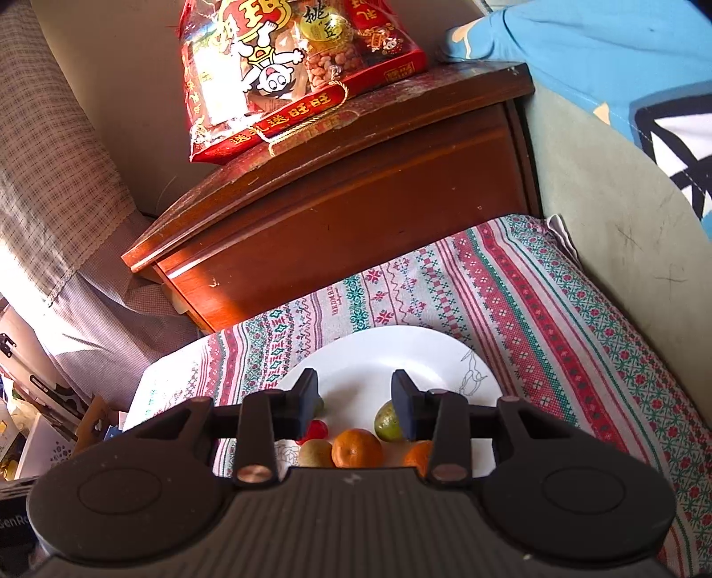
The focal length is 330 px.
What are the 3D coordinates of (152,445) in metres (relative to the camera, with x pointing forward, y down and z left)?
(0.058, 0.032, 0.044)

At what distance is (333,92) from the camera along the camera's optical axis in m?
0.411

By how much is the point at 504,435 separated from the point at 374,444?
0.143m

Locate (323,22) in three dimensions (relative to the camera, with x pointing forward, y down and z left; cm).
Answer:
(33.4, -37.9, 3.8)

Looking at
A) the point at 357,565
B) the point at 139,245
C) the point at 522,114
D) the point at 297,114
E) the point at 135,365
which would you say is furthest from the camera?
the point at 135,365

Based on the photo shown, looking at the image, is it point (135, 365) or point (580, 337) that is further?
point (135, 365)

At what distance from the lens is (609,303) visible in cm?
20.2

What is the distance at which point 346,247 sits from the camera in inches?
13.83

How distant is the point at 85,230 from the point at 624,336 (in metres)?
0.761

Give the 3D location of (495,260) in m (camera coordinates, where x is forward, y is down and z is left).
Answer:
(0.298, -0.037, -0.139)

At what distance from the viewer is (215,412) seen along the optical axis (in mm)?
85

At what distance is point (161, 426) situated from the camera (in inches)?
2.75

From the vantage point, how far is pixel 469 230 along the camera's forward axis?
1.068ft

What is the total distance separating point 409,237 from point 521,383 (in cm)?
19.5

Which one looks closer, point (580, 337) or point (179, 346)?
point (580, 337)

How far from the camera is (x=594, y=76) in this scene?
0.124 meters

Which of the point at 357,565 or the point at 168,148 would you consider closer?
the point at 357,565

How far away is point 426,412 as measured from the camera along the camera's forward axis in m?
0.093

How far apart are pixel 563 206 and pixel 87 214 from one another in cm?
74.7

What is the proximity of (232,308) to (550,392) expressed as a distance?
36.6 centimetres

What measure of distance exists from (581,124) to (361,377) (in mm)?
266

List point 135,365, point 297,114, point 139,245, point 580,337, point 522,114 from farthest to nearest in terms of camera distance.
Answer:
point 135,365 > point 297,114 > point 139,245 > point 522,114 > point 580,337

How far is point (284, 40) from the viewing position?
0.349 m
